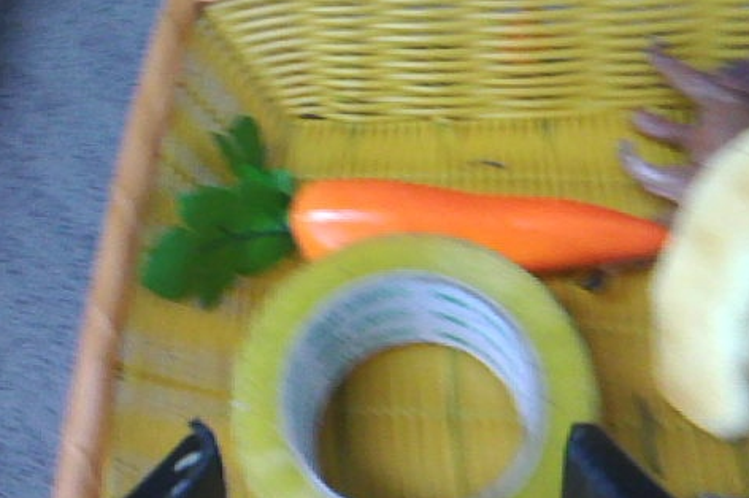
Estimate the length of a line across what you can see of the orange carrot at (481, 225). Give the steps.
Actual size ≈ 14.2 cm
Edges: (289, 215), (666, 236)
Size in the image = sqrt((666 - 289)^2 + (236 - 215)^2) = 378 px
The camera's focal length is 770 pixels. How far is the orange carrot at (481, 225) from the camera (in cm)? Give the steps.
Distance from the camera = focal length * actual size / size in the image = 770 * 14.2 / 378 = 28.9 cm
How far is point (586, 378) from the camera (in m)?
0.235
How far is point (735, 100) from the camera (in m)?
0.293
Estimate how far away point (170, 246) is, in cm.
27.6
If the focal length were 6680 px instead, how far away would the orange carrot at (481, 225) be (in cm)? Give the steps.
Distance from the camera = focal length * actual size / size in the image = 6680 * 14.2 / 378 = 250.9 cm
